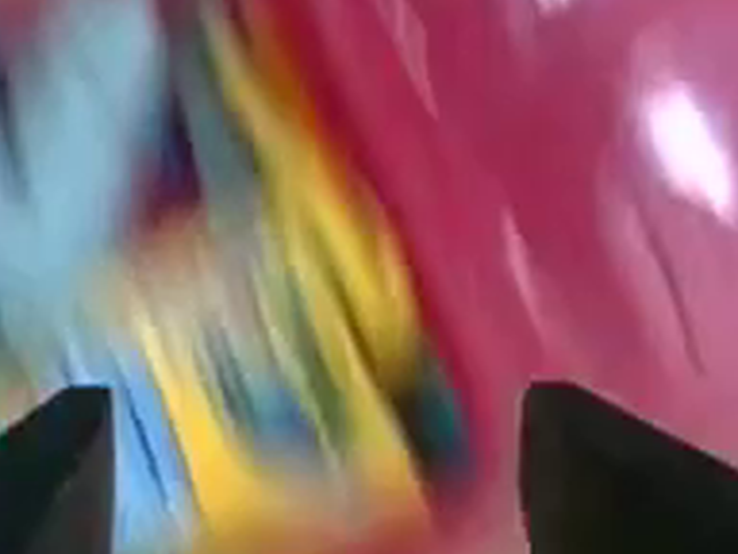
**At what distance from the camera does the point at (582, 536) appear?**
roughly 9.4 centimetres

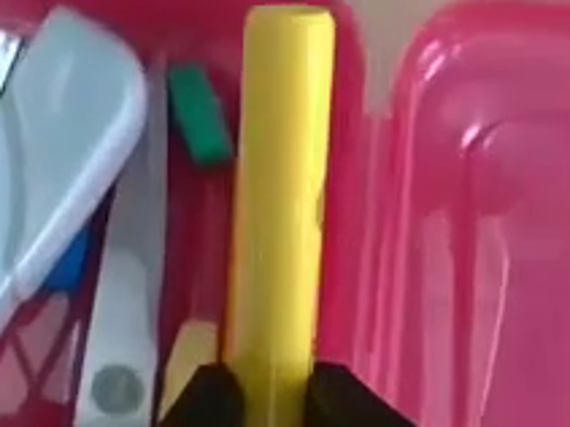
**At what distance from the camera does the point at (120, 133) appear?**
roughly 15.6 centimetres

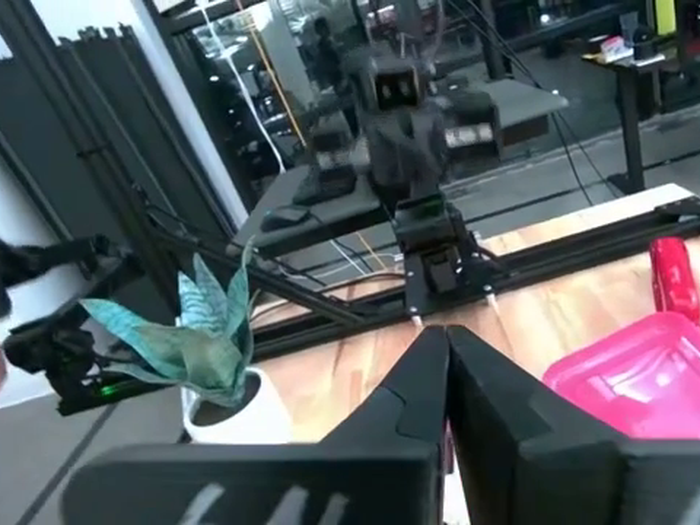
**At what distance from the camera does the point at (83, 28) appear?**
roughly 286.3 centimetres

